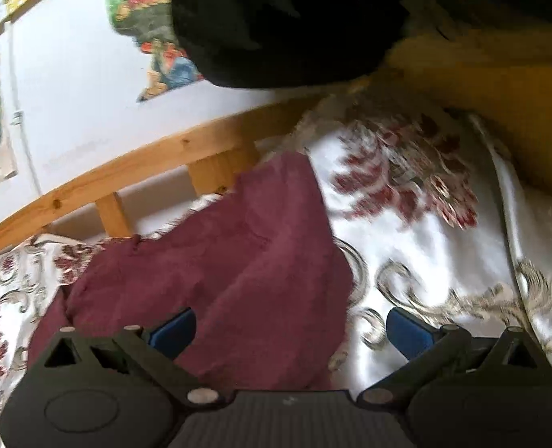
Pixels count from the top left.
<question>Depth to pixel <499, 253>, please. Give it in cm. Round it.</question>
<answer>18 centimetres</answer>
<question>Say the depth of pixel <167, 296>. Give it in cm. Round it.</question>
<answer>28 centimetres</answer>
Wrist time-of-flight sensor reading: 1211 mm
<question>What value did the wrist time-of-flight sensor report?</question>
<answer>1211 mm</answer>
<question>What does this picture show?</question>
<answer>A robot gripper with blue pads faces a maroon cloth draped over white fabric with a red floral pattern, in front of a wooden rail.</answer>
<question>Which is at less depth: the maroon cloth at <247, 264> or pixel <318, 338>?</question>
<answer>pixel <318, 338></answer>
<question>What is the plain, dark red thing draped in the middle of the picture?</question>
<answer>It is a piece of maroon cloth.</answer>
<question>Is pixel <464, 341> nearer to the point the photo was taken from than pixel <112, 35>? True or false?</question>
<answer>true</answer>
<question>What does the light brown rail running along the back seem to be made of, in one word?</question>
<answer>Wood</answer>
